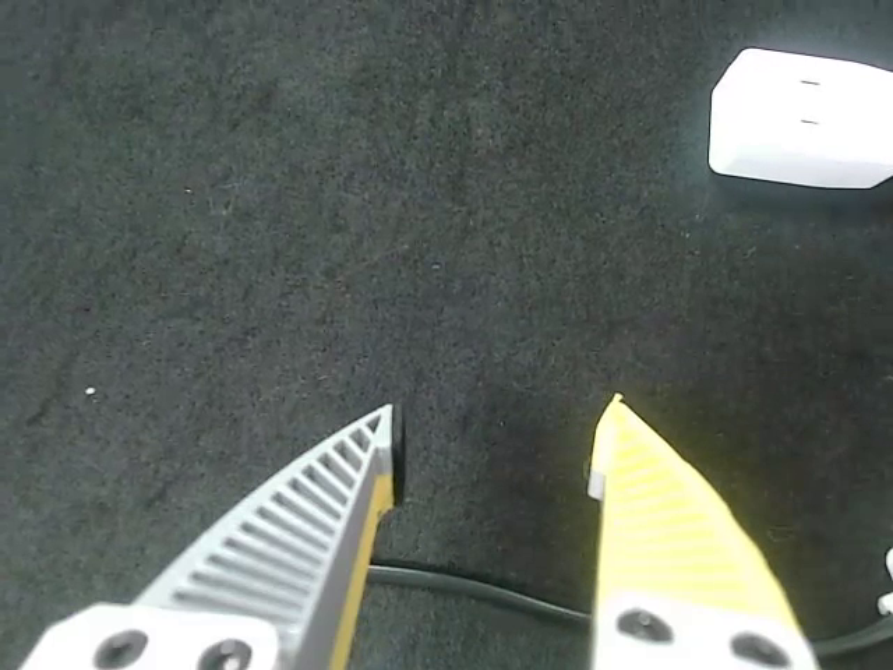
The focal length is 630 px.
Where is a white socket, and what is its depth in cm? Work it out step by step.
Pixel: (803, 117)
Opposite edges: (795, 184), (812, 57)
Size in pixels = √((812 − 795)² + (184 − 57)²) = 128 px
Physical size ≈ 3.4 cm
Distance from the camera = focal length × physical size / size in pixels = 630 × 3.4 / 128 = 16.7 cm
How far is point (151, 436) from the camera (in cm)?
17.1
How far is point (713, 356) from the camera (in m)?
0.174
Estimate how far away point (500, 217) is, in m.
0.183
